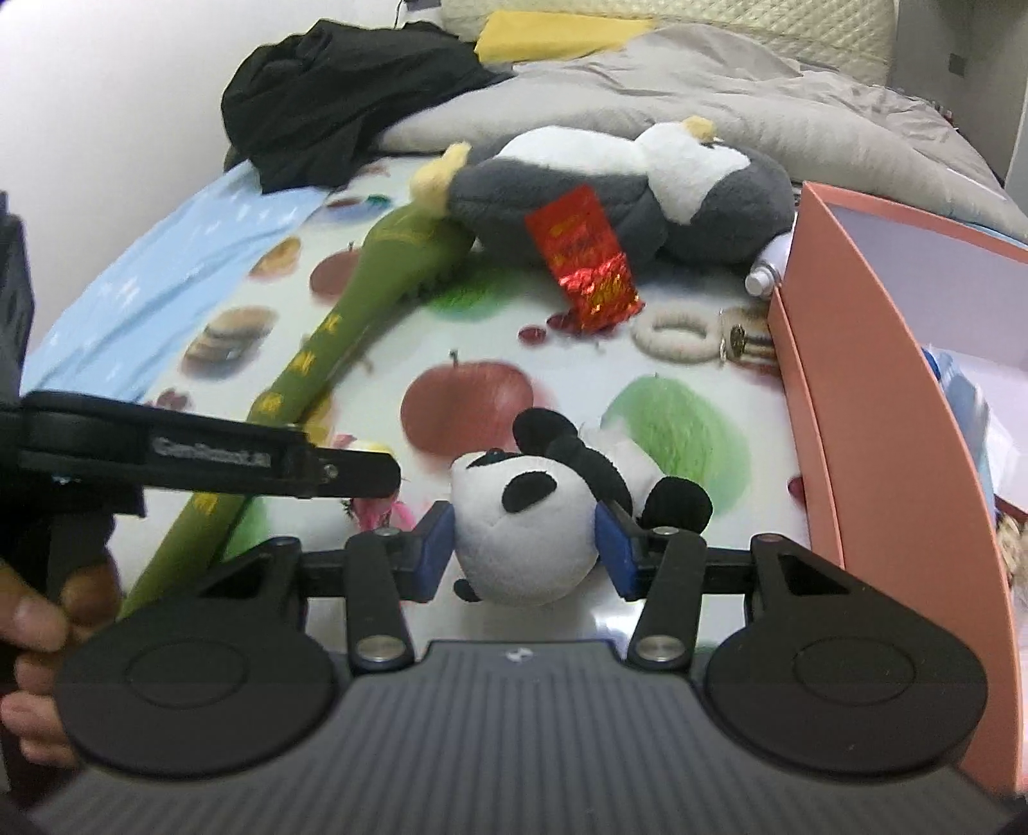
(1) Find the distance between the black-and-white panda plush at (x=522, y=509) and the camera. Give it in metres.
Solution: Looks like 0.128 m.
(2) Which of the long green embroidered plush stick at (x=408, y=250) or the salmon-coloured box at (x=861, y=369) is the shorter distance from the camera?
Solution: The salmon-coloured box, by the look of it.
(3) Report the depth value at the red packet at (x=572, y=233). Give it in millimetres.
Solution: I'd estimate 331 mm.
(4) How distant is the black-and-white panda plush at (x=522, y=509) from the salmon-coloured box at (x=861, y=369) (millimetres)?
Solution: About 170 mm, straight-line.
